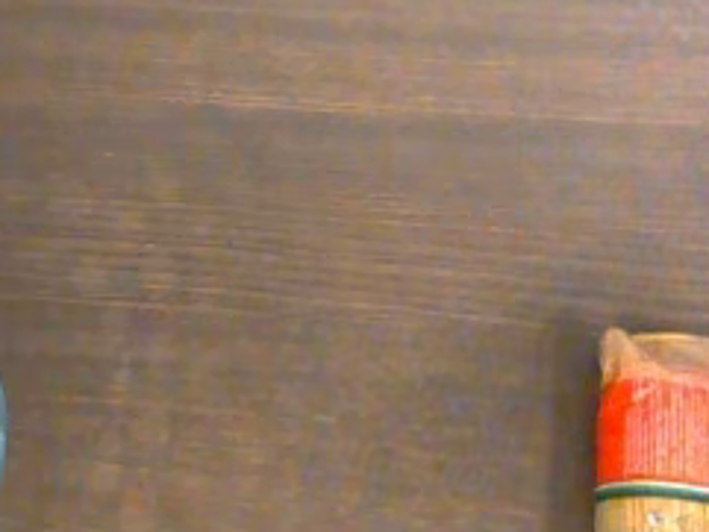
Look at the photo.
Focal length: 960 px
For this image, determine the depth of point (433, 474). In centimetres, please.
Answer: 39.7 cm
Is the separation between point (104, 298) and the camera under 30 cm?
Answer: nope
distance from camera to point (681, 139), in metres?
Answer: 0.467 m
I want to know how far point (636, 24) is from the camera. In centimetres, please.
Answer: 49.3 cm
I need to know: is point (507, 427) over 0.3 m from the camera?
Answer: yep
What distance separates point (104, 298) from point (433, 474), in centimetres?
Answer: 16.1 cm
